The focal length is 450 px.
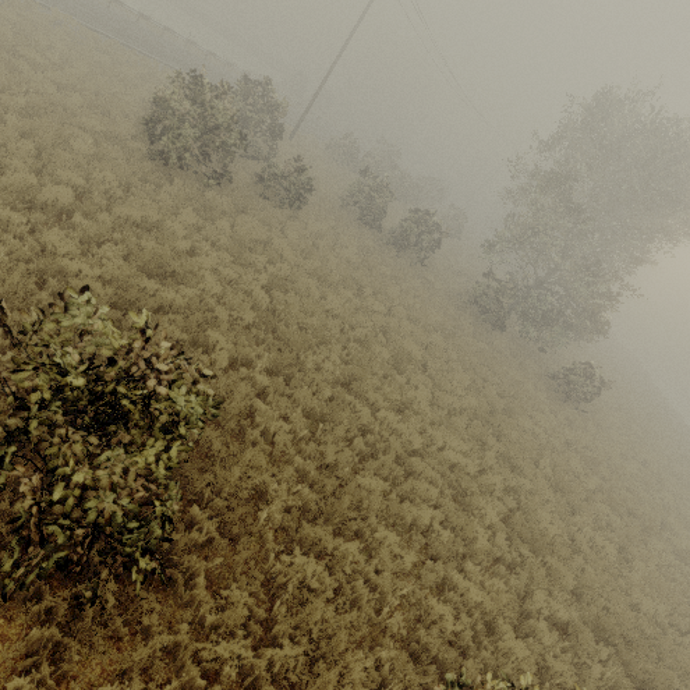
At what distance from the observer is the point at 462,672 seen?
590 centimetres

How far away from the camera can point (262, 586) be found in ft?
21.2

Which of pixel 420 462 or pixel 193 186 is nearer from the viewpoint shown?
pixel 420 462

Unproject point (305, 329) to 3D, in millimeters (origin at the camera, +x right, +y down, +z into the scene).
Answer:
(-1049, -455, 12419)

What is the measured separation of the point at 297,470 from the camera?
27.3ft

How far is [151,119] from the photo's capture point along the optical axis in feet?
46.1

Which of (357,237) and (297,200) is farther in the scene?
(357,237)

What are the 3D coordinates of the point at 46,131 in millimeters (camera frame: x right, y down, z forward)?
(-7499, -5419, 11563)

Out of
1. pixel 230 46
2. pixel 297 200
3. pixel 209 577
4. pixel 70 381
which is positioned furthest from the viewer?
pixel 230 46

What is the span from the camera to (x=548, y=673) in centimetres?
777

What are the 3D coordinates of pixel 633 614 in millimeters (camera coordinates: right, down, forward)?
(6456, 5982, 9802)

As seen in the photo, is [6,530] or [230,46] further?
[230,46]

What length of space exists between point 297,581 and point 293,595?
0.27 metres

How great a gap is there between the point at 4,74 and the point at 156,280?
9.29m

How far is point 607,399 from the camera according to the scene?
27117 millimetres

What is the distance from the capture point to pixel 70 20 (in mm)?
20427

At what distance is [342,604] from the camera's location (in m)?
6.48

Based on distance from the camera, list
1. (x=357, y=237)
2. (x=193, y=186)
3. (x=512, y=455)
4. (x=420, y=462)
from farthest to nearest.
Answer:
(x=357, y=237) > (x=193, y=186) > (x=512, y=455) > (x=420, y=462)

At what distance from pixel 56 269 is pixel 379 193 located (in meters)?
18.4

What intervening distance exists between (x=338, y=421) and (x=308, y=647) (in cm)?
448

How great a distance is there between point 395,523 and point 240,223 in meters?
10.4

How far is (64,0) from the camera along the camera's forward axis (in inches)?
930
